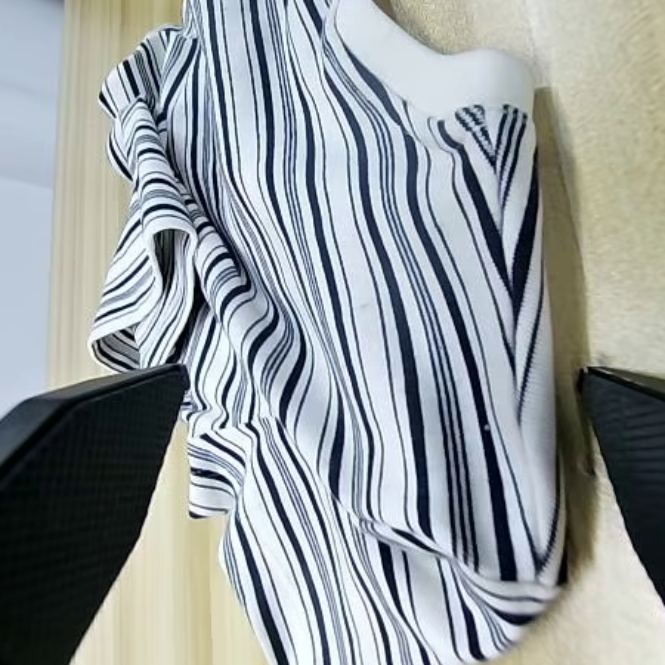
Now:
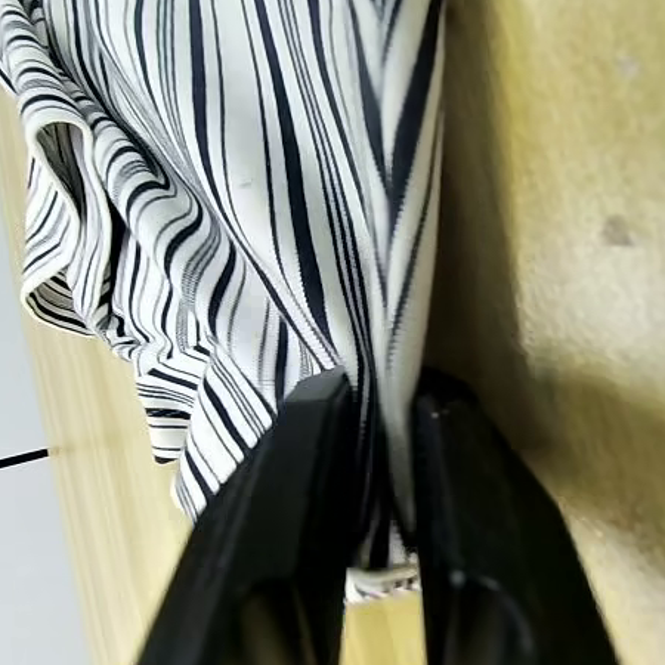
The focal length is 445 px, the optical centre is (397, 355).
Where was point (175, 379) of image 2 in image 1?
[222, 446]
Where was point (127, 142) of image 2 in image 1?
[224, 249]
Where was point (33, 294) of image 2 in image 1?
[98, 340]
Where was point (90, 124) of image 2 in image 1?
[196, 229]
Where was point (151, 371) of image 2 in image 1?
[203, 435]
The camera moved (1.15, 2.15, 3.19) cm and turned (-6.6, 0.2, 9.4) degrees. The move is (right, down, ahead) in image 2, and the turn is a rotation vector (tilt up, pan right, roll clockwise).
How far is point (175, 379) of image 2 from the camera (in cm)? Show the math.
Match in image 1: (222, 446)
Lens distortion: small
Corrected for the turn = (222, 446) rotated by (6.6, -0.2, -9.4) degrees = (237, 421)
Shift in x = 237 - 175 = 62 px
Pixels from centre = 237 - 397 = -160 px
Depth = (focal length × move right - pixels from centre × move ahead) / shift = (445 × 1.15 - (-160) × 3.19) / 62 = (511.75 - (-510.4)) / 62 = 1022.15 / 62 = 16.5 cm
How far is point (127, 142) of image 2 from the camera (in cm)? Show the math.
Match in image 1: (224, 249)
Lens distortion: small
Corrected for the turn = (224, 249) rotated by (6.6, -0.2, -9.4) degrees = (197, 224)
Shift in y = 224 - 142 = 82 px
Pixels from centre = 224 - 355 = -131 px
Depth = (focal length × move down - pixels from centre × move ahead) / shift = (445 × 2.15 - (-131) × 3.19) / 82 = (956.75 - (-417.89)) / 82 = 1374.64 / 82 = 16.8 cm
